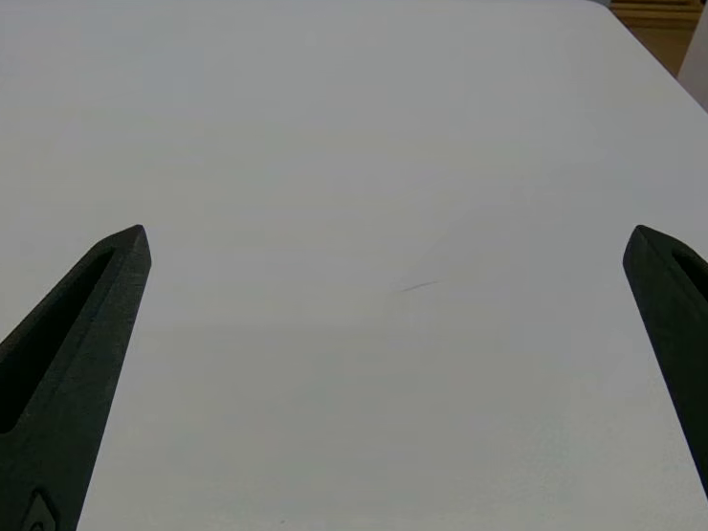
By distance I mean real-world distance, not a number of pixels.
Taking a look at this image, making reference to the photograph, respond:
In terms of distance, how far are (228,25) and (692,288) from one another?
532 millimetres

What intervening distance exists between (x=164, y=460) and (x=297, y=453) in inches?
2.26

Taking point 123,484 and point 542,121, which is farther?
point 542,121

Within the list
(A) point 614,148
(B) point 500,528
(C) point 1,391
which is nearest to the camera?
(C) point 1,391

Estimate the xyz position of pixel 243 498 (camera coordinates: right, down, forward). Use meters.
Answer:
(-0.046, 0.097, 0.252)

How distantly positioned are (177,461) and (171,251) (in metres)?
0.13

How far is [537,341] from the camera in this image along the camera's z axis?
0.32 metres

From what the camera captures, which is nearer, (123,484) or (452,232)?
(123,484)

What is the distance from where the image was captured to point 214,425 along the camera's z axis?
0.27 meters

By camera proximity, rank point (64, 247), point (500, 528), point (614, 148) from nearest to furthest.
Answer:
point (500, 528) → point (64, 247) → point (614, 148)

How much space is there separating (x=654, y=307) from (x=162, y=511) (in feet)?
0.68

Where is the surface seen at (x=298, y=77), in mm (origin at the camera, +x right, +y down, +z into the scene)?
(-46, -153, 500)

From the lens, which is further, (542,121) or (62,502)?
(542,121)

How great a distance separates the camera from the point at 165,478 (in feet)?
0.84

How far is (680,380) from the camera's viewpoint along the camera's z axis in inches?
4.46

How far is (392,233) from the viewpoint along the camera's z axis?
1.210 ft

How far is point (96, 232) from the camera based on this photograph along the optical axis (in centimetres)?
35.9

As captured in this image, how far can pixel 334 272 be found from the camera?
344 mm

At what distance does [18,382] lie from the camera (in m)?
0.09

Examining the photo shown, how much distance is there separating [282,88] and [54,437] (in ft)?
1.41

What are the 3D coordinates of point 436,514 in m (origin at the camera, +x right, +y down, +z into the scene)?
(0.033, 0.101, 0.251)

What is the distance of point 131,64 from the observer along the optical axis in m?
0.51

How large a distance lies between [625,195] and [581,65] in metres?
0.18
